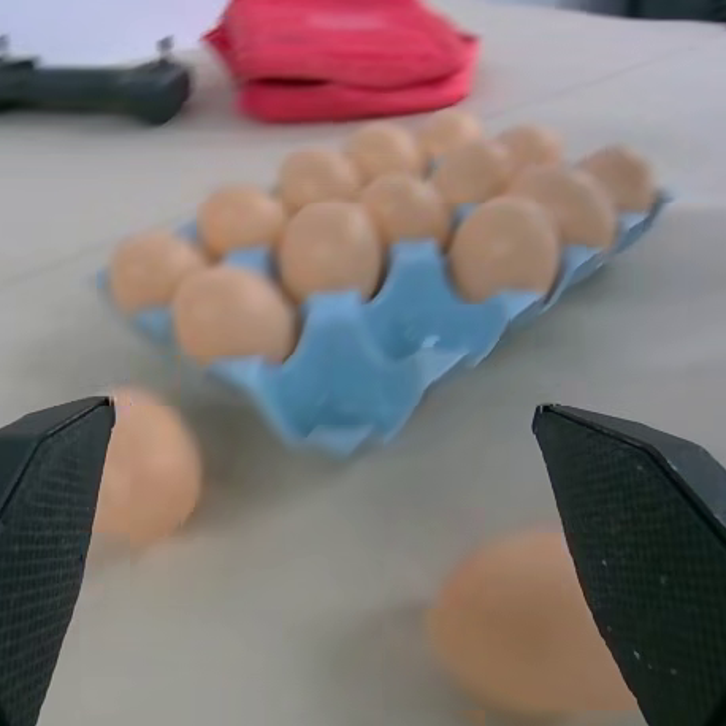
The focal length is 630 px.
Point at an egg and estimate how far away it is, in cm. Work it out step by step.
Pixel: (149, 490)
Edge pixels: (142, 545), (161, 401)
Size in the image = sqrt((161 - 142)^2 + (545 - 401)^2) = 145 px
Actual size: about 4.0 cm
Distance from the camera = focal length * actual size / size in the image = 630 * 4.0 / 145 = 17.4 cm
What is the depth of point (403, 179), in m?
0.25
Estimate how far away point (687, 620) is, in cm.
6.6
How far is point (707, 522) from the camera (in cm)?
6.4
